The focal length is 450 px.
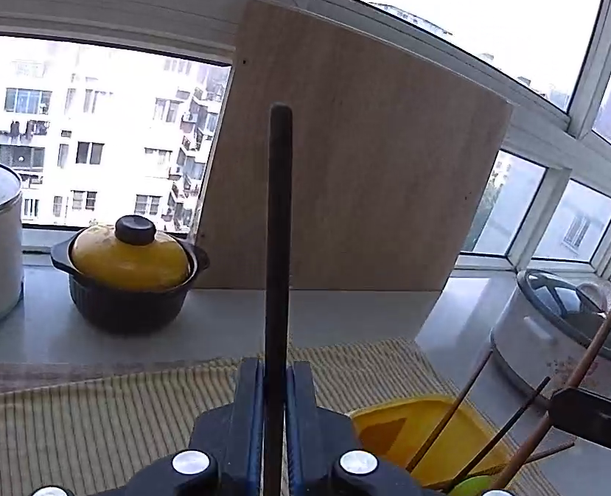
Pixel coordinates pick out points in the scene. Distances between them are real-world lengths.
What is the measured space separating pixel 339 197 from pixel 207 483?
644 mm

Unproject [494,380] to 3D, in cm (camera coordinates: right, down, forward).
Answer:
(31.9, 21.7, 68.9)

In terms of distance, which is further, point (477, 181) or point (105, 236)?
point (477, 181)

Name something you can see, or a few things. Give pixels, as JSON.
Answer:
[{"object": "black chopstick", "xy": [278, 264]}]

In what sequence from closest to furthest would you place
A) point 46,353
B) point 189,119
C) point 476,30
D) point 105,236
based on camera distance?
point 46,353
point 105,236
point 189,119
point 476,30

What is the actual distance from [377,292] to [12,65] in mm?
714

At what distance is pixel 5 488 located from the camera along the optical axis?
276 mm

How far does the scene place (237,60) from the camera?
53.5 cm

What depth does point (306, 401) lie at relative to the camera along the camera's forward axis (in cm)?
9.8

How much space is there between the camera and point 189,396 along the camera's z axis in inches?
18.05

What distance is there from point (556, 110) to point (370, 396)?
0.939 metres

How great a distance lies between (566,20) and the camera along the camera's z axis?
928 mm

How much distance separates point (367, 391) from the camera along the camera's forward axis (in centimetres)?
56.4

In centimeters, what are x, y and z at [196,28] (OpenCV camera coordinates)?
(-13.2, -27.6, 51.1)

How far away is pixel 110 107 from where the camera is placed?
0.576 metres

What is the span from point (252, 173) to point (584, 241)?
5.063ft

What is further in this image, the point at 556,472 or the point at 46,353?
the point at 556,472

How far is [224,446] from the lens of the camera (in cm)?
8.3
